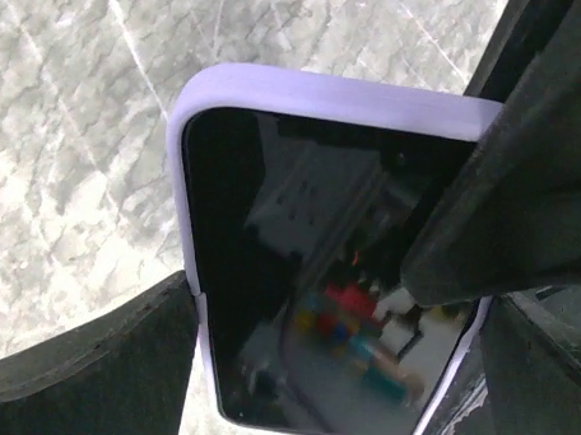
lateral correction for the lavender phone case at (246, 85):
left
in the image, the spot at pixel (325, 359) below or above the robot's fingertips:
below
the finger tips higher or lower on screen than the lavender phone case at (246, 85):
lower
